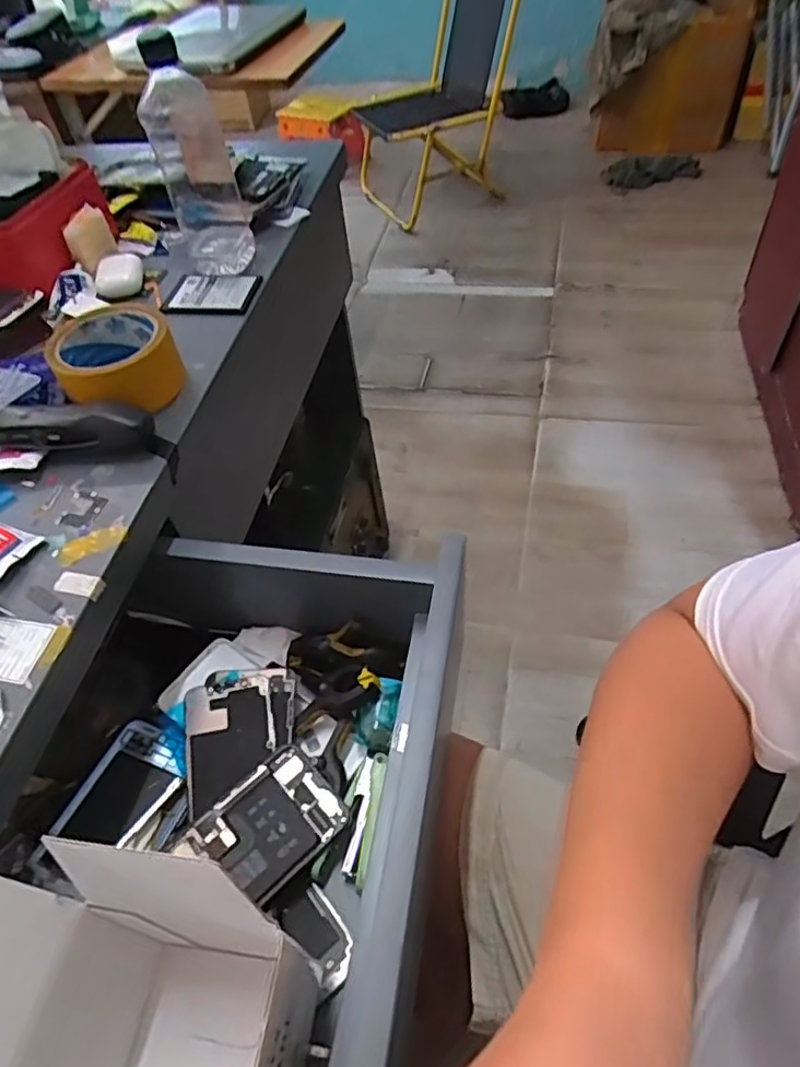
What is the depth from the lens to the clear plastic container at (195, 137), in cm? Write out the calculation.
Opposite edges: (147, 32), (236, 275)
Real span parallel to the image plane ≈ 24.8 cm
Span in pixels = sqrt((236 - 147)^2 + (275 - 32)^2) = 259 px
Focal length ≈ 650 px
Depth = focal length * real span / span in pixels = 650 * 24.8 / 259 = 62.2 cm
